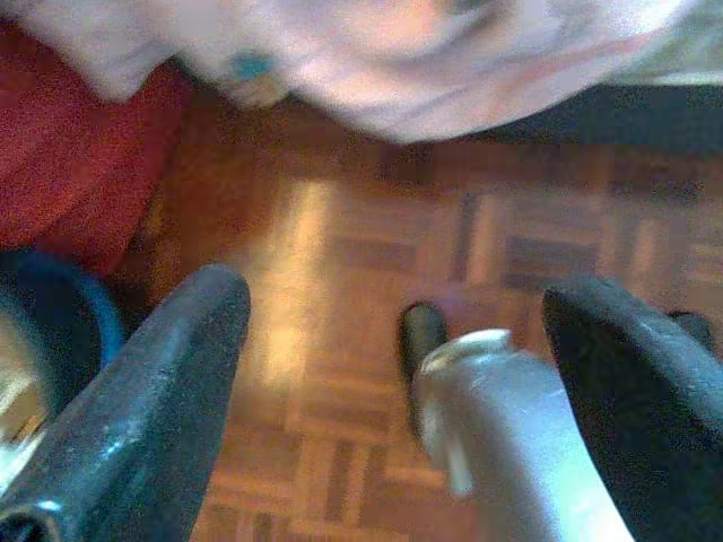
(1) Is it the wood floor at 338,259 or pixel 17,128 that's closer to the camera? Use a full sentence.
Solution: From the camera's viewpoint, the closer of the wood floor at 338,259 and pixel 17,128 is pixel 17,128.
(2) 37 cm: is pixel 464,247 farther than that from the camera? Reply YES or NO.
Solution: YES.
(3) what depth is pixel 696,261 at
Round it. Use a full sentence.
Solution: The distance from the camera to pixel 696,261 is 62 cm.
